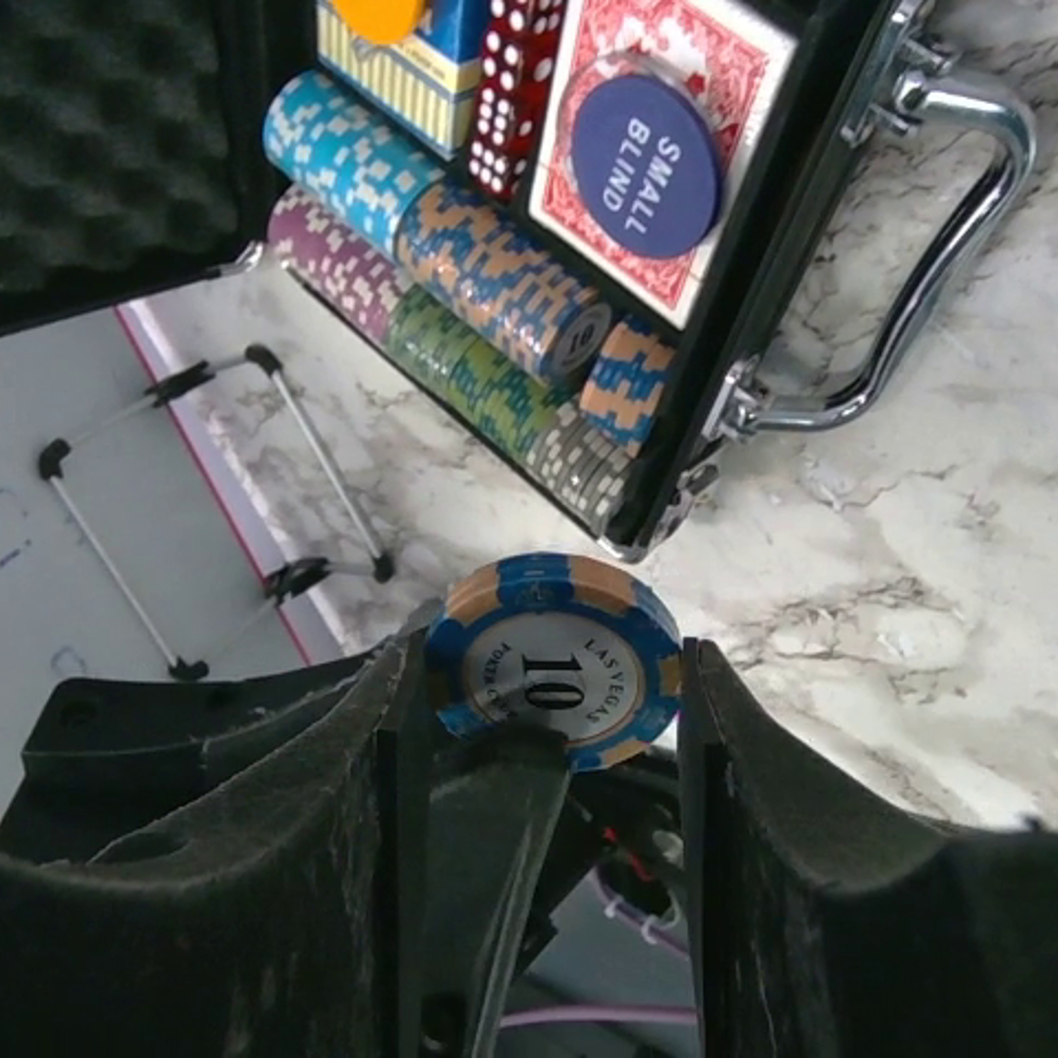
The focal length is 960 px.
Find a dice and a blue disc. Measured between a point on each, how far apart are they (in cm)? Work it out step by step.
Dice: at (516, 76), depth ≈ 27.0 cm
Blue disc: at (646, 159), depth ≈ 24.6 cm
Difference in the image plane ≈ 4.9 cm
Depth difference = 27.0 − 24.6 = 2.4 cm
Total distance = √(difference in the image plane² + depth difference²) = √(4.9² + 2.4²) = 5.5 cm
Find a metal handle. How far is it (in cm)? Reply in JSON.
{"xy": [937, 93], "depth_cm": 19.7}
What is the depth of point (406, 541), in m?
0.565
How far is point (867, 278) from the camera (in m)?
0.265
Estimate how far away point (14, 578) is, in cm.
47.9
